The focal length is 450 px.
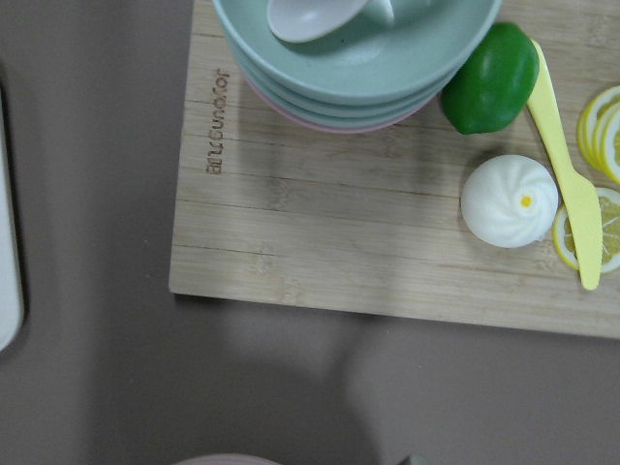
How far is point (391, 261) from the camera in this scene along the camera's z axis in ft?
1.011

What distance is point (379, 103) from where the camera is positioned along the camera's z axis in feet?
0.662

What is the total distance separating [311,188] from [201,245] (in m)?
0.084

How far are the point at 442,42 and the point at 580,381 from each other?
10.12 inches

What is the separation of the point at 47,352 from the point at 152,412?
87 millimetres

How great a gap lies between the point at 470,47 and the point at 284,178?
0.147 m

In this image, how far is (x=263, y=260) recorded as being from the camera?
30.4 cm

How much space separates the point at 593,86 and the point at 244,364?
1.013ft

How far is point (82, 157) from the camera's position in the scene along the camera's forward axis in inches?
12.41

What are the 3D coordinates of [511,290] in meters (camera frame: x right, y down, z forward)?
(0.137, 0.041, 0.307)

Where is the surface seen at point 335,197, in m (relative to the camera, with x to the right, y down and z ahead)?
(0.017, -0.023, 0.304)

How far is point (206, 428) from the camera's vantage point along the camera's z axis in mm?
325

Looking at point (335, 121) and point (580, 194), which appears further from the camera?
point (580, 194)

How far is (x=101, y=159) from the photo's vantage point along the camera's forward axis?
315 millimetres

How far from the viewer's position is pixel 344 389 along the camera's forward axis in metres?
0.322

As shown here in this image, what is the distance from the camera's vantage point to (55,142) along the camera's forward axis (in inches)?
12.39

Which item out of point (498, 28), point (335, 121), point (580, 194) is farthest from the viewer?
point (580, 194)

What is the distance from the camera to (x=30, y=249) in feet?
1.047

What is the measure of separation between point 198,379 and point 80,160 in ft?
0.579

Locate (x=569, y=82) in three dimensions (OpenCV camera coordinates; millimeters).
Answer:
(175, -101, 303)

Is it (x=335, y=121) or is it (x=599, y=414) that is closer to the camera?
(x=335, y=121)

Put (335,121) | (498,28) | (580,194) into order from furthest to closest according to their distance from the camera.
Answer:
(580,194) > (498,28) > (335,121)

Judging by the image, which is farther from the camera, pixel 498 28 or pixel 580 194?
pixel 580 194
